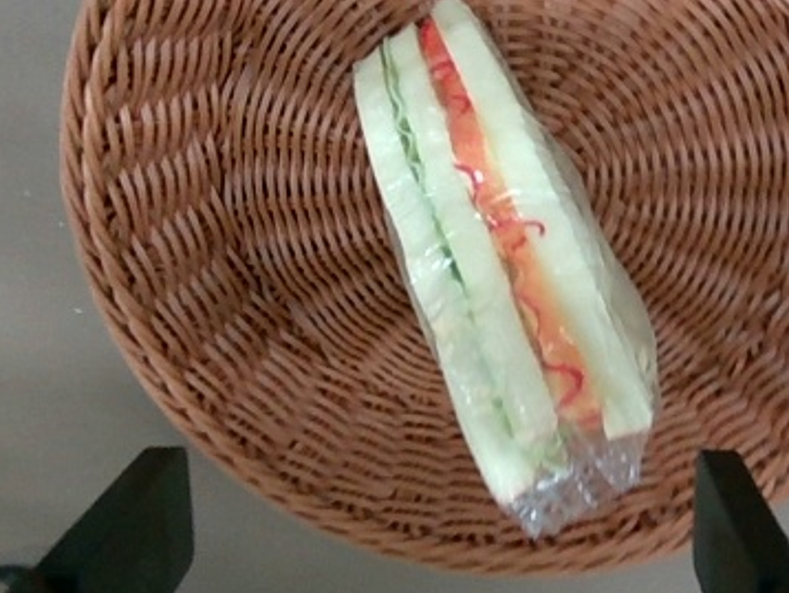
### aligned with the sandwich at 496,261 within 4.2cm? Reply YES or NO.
YES

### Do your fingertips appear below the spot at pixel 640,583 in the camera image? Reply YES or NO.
NO

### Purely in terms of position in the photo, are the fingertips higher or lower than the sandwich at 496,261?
lower

